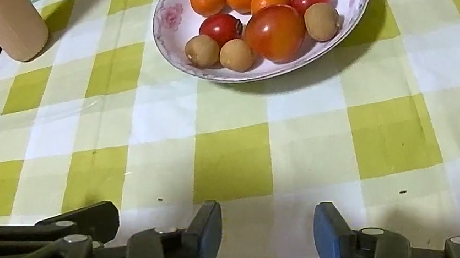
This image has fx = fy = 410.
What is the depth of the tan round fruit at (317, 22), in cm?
28.9
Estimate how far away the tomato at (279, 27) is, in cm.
30.0
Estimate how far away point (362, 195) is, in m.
0.24
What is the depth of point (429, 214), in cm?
22.6
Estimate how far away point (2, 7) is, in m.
0.33
